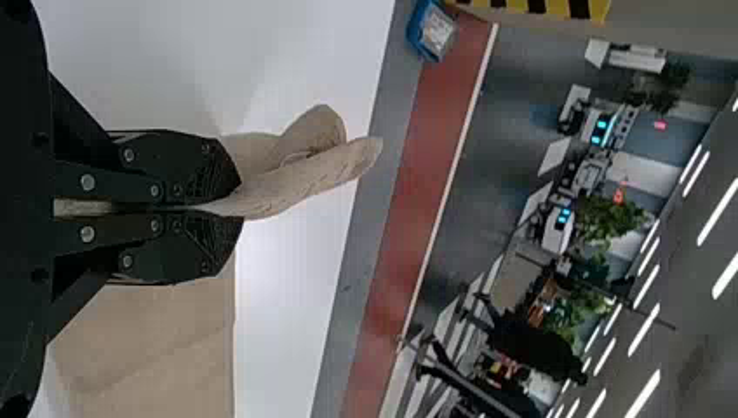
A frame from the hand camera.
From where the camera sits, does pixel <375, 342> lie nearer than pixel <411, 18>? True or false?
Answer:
false
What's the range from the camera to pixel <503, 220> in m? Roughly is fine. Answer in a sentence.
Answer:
Pixel <503, 220> appears at a camera distance of 5.5m.
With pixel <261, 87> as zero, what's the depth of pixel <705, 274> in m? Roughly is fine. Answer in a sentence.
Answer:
Subtracting the depth of pixel <261, 87> from that of pixel <705, 274> gives 5.3m.
